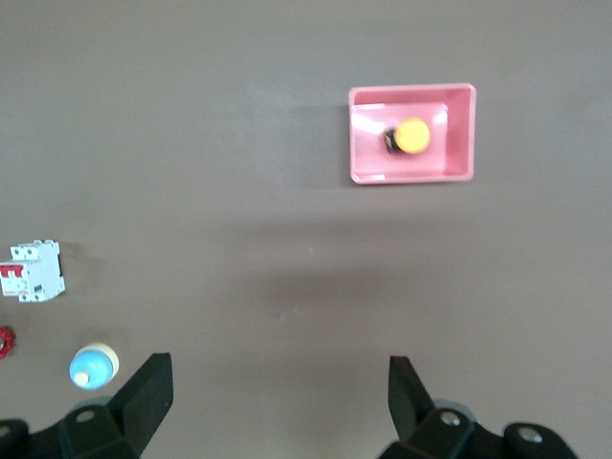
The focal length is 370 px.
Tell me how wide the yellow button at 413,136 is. Best guess: 4.1 cm.
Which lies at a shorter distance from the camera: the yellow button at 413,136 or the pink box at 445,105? The yellow button is closer to the camera.
